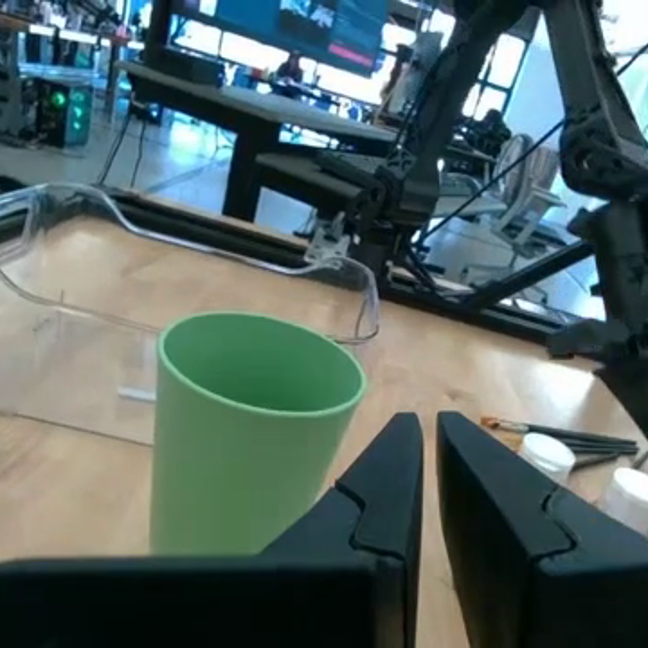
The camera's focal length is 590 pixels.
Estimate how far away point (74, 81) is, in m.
4.205
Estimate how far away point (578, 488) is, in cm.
45.8
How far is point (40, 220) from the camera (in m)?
0.434
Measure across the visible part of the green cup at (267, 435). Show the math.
Actual size ≈ 7.0 cm
Endpoints: (156, 431), (339, 439)
Apparent size = √((339 - 156)² + (439 - 431)²) = 183 px
